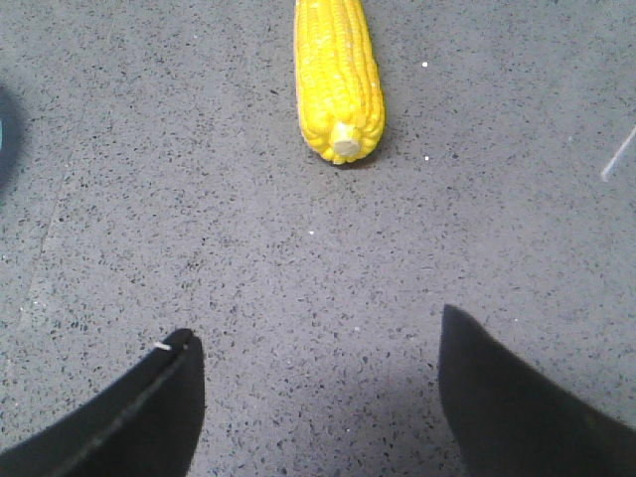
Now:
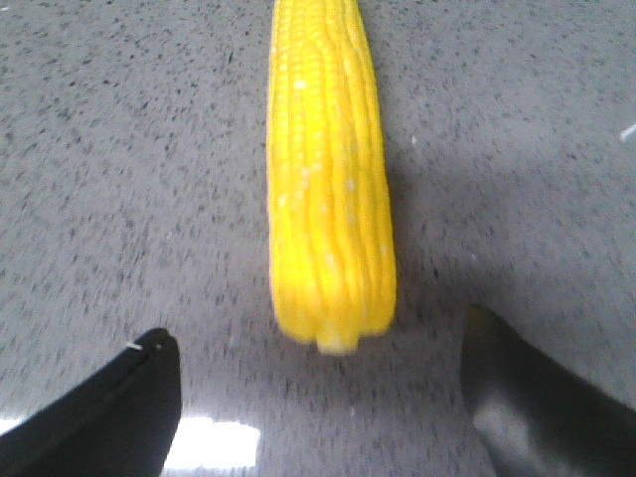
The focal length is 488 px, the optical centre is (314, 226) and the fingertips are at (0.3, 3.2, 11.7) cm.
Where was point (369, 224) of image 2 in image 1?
[363, 69]
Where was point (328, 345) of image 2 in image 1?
[338, 137]
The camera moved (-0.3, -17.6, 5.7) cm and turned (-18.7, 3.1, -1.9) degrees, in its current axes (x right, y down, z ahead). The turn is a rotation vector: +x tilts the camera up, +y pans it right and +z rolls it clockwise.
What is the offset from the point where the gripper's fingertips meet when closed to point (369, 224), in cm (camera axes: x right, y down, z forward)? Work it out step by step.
In image 1: (363, 69)
Lens distortion: small
Without the rotation = (363, 69) rotated by (18.7, -3.1, 1.9) degrees = (352, -132)
Disparity in y = -132 - 224 = -356 px
Pixels from centre = -132 - 226 = -358 px
Depth = (focal length * move down - pixels from centre * move ahead) / disparity = (488 * (-17.6) - (-358) * 5.7) / (-356) = (-8588.8 - (-2040.6)) / (-356) = -6548.2 / (-356) = 18.4 cm
Right of the camera = (x - centre x) * depth / focal length = (369 - 314) * 18.4 / 488 = 2.1 cm
Down from the camera = (y - centre y) * depth / focal length = (224 - 226) * 18.4 / 488 = -0.1 cm
From the fingertips = (right, down, depth) - fingertips = (2.1, -0.1, 18.4) - (0.3, 3.2, 11.7) = (1.8, -3.3, 6.7) cm
Between the fingers? no
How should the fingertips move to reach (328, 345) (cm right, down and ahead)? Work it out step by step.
In image 1: (338, 137)
Lens distortion: small
Without the rotation = (338, 137) rotated by (18.7, -3.1, 1.9) degrees = (319, -44)
Disparity in y = -44 - 345 = -389 px
Pixels from centre = -44 - 226 = -270 px
Depth = (focal length * move down - pixels from centre * move ahead) / disparity = (488 * (-17.6) - (-270) * 5.7) / (-389) = (-8588.8 - (-1539)) / (-389) = -7049.8 / (-389) = 18.1 cm
Right of the camera = (x - centre x) * depth / focal length = (328 - 314) * 18.1 / 488 = 0.5 cm
Down from the camera = (y - centre y) * depth / focal length = (345 - 226) * 18.1 / 488 = 4.4 cm
From the fingertips = (right, down, depth) - fingertips = (0.5, 4.4, 18.1) - (0.3, 3.2, 11.7) = (0.2, 1.2, 6.4) cm
Between the fingers? no
